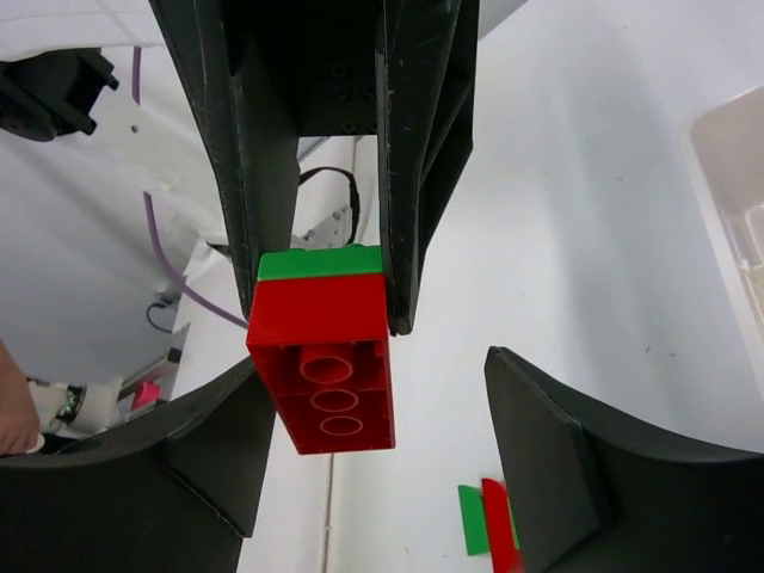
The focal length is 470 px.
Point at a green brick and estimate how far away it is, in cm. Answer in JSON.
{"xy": [353, 259], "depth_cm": 11.9}
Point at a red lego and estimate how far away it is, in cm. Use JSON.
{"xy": [316, 337], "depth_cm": 10.3}
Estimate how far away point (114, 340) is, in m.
1.46
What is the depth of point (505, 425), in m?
0.13
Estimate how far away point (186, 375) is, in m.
0.91
